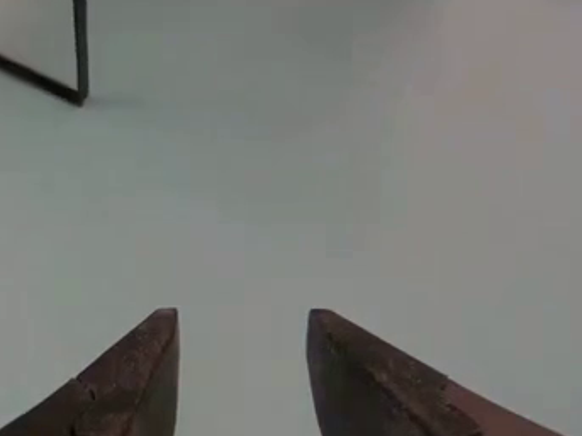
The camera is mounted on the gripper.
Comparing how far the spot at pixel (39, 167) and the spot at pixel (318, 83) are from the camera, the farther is the spot at pixel (318, 83).
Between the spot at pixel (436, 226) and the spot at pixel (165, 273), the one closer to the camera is the spot at pixel (165, 273).
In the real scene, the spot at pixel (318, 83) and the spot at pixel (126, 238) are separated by 17.7 cm, point to point.
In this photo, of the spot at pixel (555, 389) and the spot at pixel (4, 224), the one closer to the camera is the spot at pixel (4, 224).
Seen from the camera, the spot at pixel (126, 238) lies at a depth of 28.2 cm.
